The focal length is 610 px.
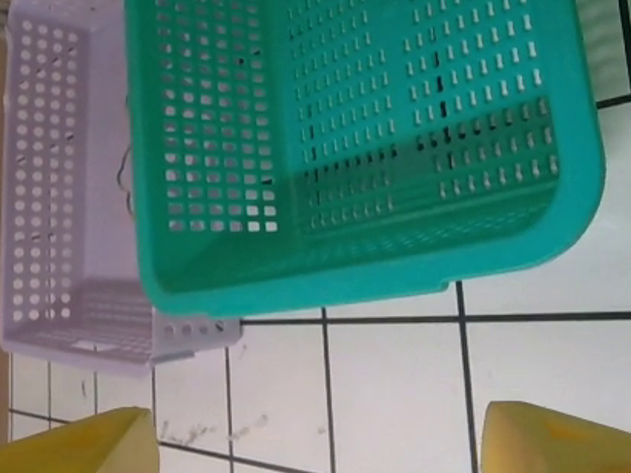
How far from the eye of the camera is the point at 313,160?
40.8 centimetres

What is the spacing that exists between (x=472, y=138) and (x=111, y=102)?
390mm

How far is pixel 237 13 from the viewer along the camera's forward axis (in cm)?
41.8

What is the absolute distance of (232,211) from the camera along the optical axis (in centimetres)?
39.3

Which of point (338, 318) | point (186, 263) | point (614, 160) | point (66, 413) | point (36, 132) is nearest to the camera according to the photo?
point (614, 160)

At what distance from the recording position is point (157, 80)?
374mm

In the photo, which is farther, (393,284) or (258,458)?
(258,458)

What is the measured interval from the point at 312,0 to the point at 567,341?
0.889ft

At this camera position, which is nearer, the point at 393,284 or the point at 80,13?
the point at 393,284

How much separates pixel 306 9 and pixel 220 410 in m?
0.302

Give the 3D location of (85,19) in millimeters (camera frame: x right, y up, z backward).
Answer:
(-231, 217, -592)

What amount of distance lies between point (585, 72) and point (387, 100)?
18.1cm

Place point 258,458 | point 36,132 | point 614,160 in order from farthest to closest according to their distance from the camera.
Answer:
point 36,132 > point 258,458 > point 614,160

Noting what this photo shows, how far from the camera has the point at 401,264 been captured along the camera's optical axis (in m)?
0.238

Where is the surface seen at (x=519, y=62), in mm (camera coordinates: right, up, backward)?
(106, 91, -313)

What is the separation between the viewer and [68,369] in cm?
63.0

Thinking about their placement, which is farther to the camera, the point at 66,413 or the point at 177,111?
the point at 66,413

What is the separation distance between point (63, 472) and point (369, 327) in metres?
0.313

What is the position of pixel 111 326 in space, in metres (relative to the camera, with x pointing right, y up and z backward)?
(-0.191, -0.084, -0.567)

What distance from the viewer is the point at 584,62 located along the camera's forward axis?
0.195 meters

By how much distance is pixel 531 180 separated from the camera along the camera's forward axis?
1.010ft

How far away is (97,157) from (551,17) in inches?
19.55

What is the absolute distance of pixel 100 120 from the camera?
0.596 m
